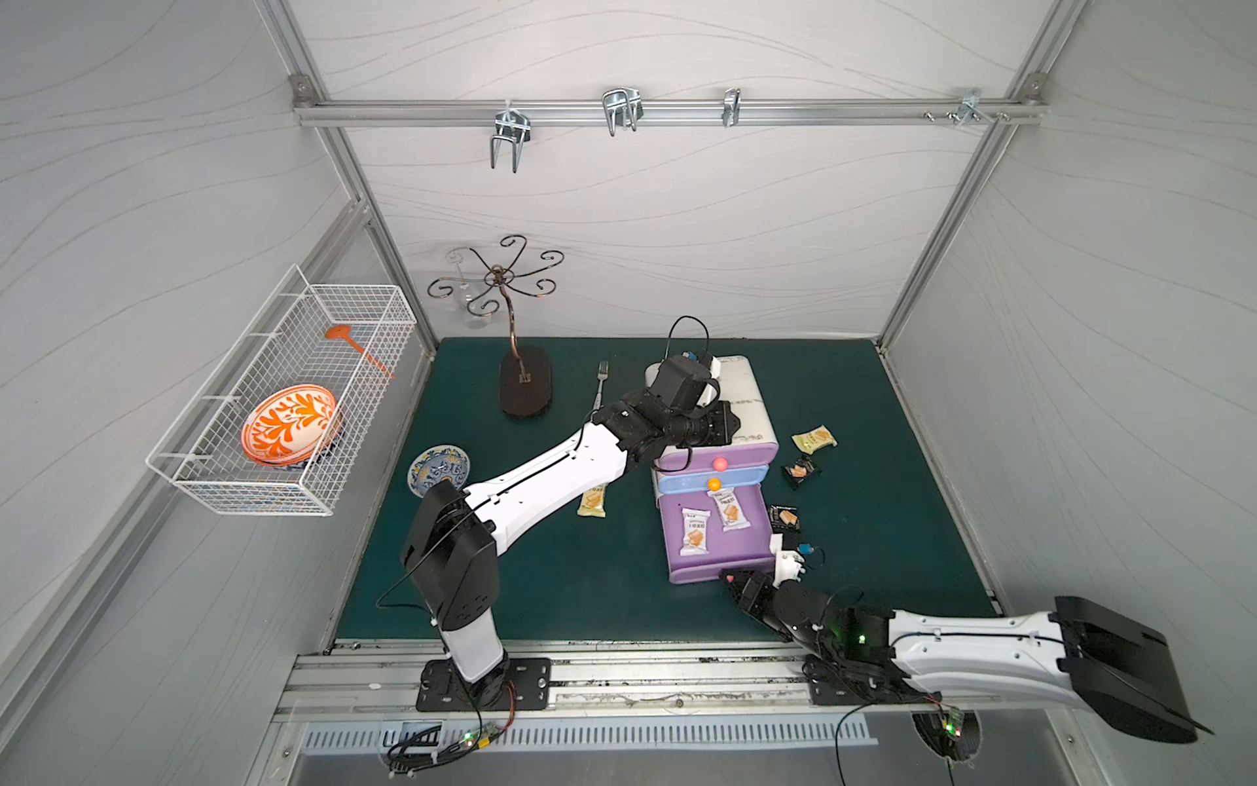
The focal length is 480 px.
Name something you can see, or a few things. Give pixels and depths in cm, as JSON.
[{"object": "black cookie packet one", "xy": [794, 475], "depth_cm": 98.4}, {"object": "gold cookie packet two", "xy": [810, 442], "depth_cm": 103.1}, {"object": "black metal mug tree", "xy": [524, 378], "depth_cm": 112.9}]
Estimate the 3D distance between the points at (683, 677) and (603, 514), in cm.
30.5
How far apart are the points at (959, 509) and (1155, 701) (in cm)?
60.9
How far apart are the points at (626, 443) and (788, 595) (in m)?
0.322
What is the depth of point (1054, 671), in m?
0.477
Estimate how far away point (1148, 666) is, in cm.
47.4
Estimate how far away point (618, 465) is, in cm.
56.3
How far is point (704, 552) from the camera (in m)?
0.876
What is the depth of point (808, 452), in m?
1.020
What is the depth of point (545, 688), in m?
0.740
